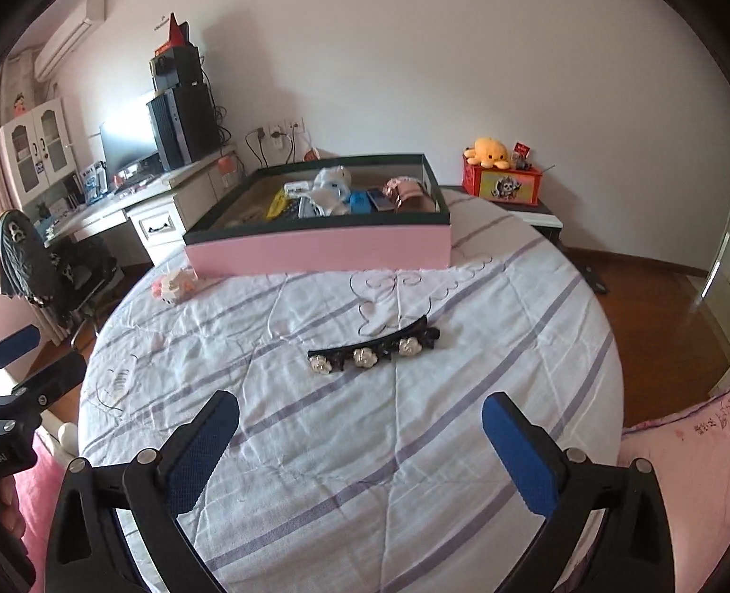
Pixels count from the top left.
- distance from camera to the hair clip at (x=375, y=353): 19 cm
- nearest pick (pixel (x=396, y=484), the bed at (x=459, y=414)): pixel (x=396, y=484)
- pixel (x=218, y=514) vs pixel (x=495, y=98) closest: pixel (x=218, y=514)
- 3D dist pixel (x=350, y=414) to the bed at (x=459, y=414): 7 cm
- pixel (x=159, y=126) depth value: 82 cm
